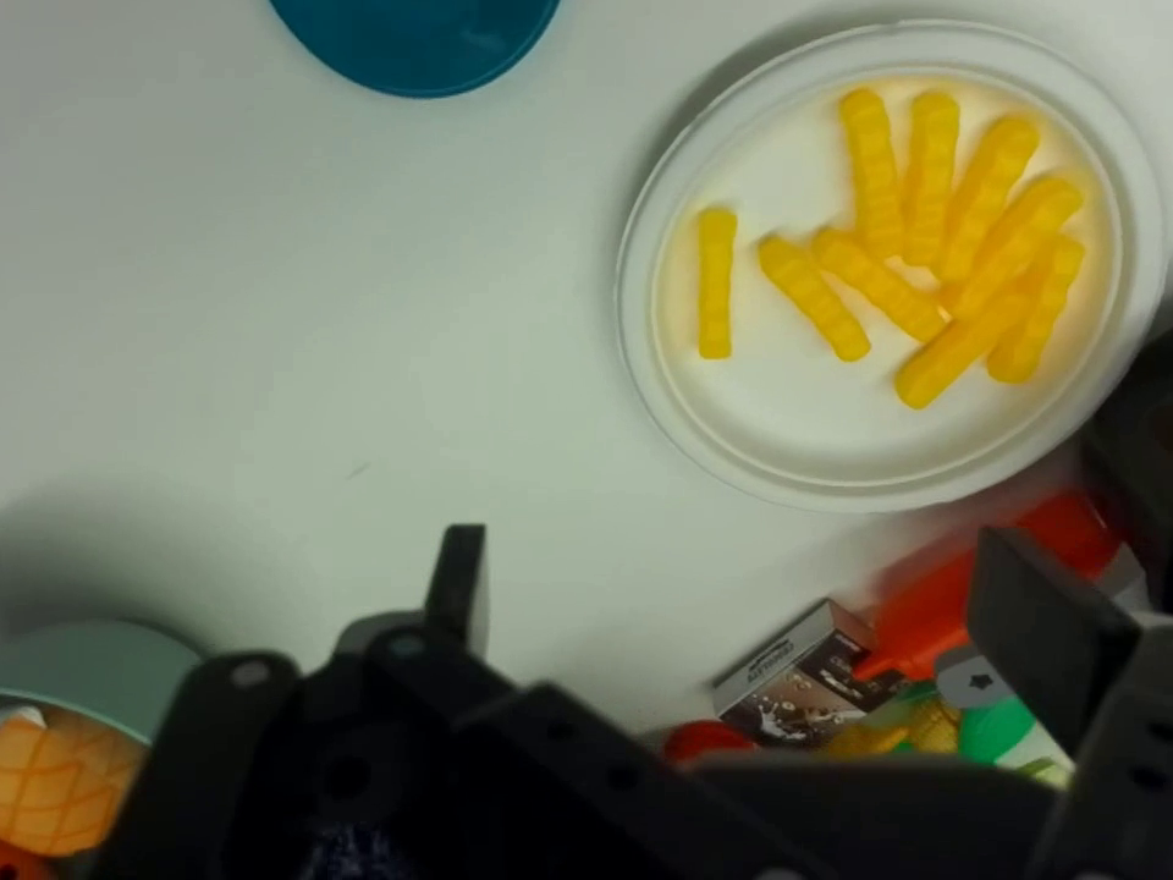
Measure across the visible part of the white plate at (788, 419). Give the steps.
Physical size ≈ 17.9 cm
Opposite edges: (619, 303), (1163, 232)
Apparent size = √((1163 − 619)² + (303 − 232)²) = 549 px
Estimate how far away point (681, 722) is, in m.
0.457
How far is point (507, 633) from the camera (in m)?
0.435
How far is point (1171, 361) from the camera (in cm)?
29.9
